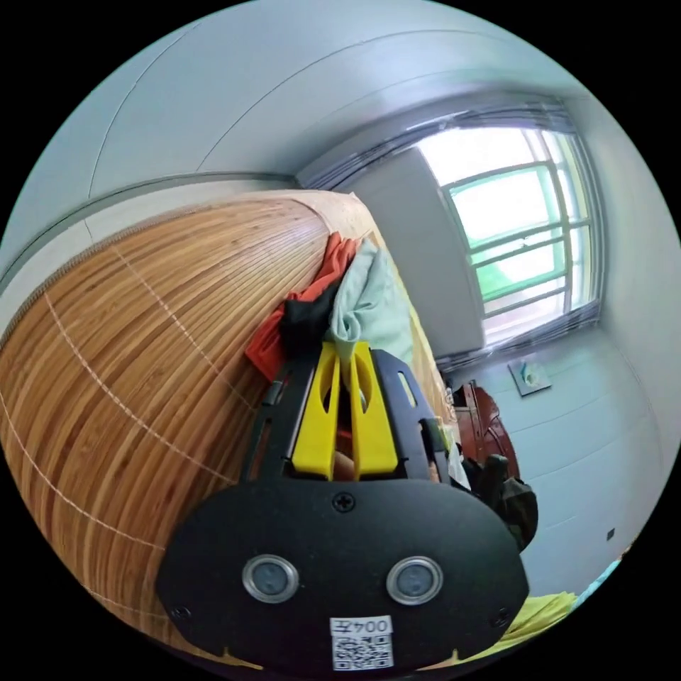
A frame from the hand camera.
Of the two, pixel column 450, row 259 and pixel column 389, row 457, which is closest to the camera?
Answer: Pixel column 389, row 457 is nearer.
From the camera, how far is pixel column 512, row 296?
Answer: 5.3 feet.
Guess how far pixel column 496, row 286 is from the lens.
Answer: It's about 5.3 feet away.
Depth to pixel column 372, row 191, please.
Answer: Around 4.4 feet.
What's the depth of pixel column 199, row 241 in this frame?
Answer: I'd say 0.4 feet.
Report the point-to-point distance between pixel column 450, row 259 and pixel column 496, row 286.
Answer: Best guess: 2.1 feet.
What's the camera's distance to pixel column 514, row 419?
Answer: It's 4.9 feet away.
